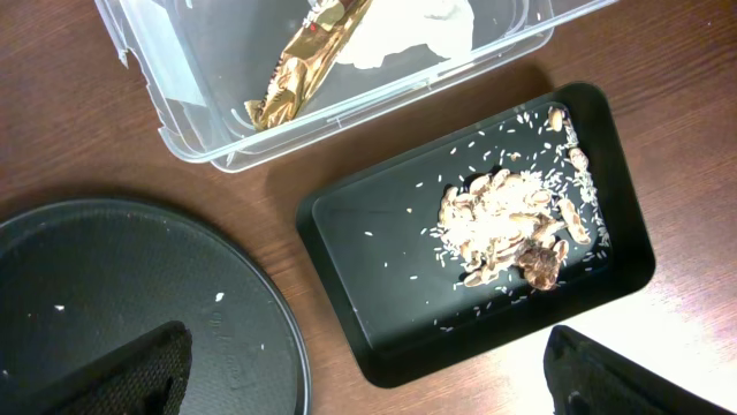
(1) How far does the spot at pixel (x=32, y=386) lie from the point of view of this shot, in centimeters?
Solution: 35.9 cm, roughly.
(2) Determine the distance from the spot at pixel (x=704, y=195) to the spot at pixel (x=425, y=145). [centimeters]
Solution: My estimate is 26.9 cm.
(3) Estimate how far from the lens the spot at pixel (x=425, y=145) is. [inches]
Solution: About 12.7 in.
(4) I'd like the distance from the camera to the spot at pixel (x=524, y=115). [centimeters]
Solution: About 33.2 cm from the camera.
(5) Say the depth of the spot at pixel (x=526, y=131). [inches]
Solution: Maybe 13.2 in.
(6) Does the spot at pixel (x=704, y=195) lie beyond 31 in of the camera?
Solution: No.
